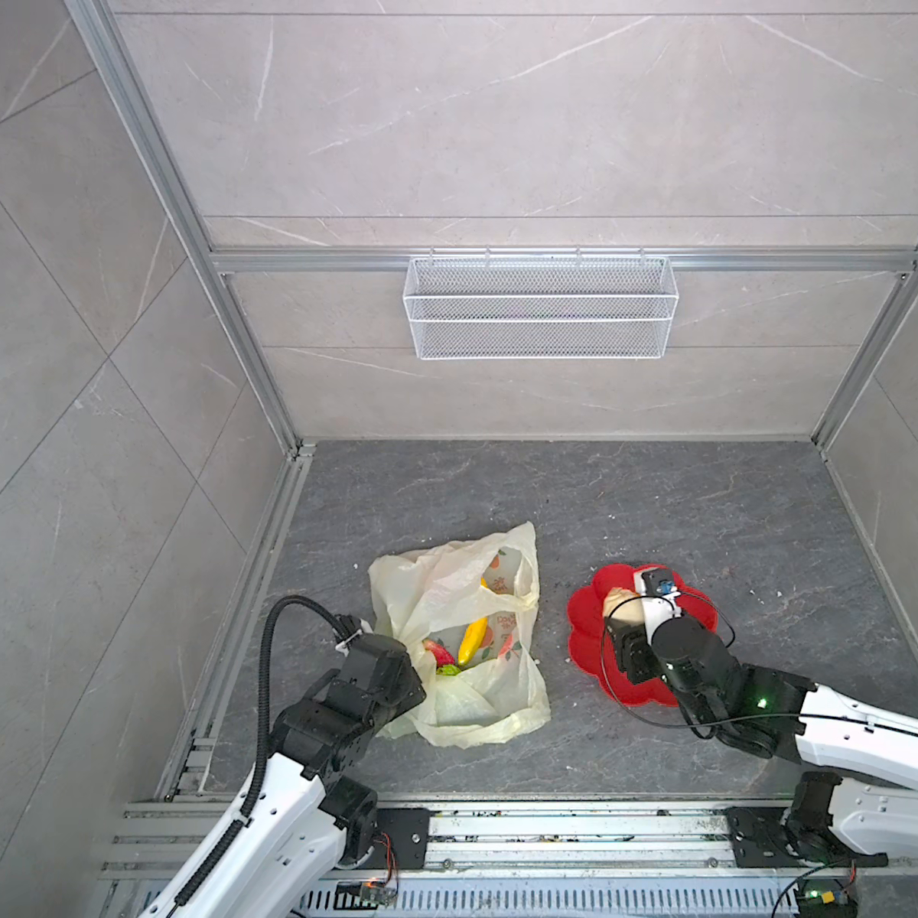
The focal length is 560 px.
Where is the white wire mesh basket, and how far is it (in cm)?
(452, 315), 95.2 cm
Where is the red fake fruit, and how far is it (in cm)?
(443, 657), 89.1 cm
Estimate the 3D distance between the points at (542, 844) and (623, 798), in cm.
13.0
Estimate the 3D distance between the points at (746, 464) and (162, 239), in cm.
112.5
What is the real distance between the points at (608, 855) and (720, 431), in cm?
85.9
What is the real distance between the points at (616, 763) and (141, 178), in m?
1.093
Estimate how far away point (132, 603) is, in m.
0.793
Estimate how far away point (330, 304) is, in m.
1.013
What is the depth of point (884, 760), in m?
0.497
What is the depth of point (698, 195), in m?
0.866
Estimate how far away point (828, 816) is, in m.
0.634
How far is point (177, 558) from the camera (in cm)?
87.4
